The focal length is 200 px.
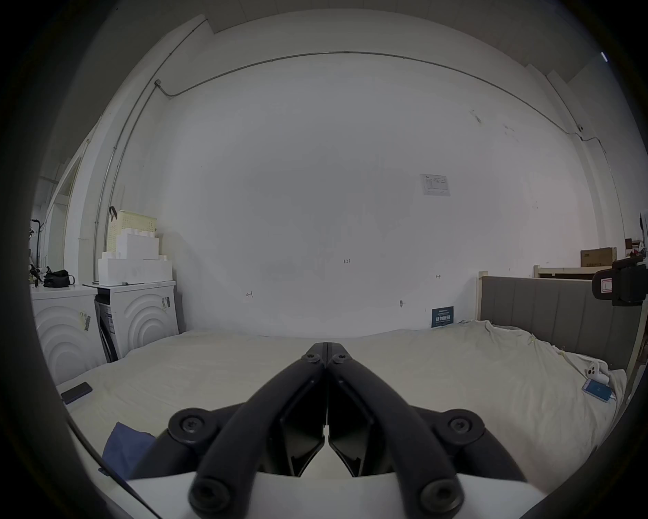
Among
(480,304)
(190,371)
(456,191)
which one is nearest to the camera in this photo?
(190,371)

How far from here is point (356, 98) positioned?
1.236m

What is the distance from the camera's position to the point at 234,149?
127.9cm

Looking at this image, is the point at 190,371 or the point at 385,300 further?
the point at 385,300

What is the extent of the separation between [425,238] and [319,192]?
759mm

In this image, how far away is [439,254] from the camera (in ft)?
3.796

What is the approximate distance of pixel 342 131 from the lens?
1.227 metres

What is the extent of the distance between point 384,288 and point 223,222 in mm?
1184

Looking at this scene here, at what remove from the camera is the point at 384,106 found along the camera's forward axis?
1219 millimetres

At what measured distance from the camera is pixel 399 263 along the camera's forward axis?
1.173m

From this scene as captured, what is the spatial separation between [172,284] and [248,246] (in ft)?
2.162

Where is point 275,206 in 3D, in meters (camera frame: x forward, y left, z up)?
(1.235, 0.321, 0.352)

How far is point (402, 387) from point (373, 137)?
1.488 metres

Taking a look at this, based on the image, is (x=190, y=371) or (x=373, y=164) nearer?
(x=190, y=371)

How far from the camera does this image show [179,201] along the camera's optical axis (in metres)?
1.298

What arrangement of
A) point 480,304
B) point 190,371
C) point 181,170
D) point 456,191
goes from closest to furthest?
point 190,371 < point 480,304 < point 456,191 < point 181,170

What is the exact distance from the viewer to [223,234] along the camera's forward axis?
125.6cm

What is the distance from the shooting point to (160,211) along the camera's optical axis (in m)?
1.313

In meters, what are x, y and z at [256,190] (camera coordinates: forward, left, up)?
(1.249, 0.470, 0.478)

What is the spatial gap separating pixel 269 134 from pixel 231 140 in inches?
13.22

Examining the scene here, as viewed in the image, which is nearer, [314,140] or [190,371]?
[190,371]

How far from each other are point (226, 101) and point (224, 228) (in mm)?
1334

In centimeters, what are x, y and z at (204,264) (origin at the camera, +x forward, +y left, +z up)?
(126.0, 87.4, -3.4)
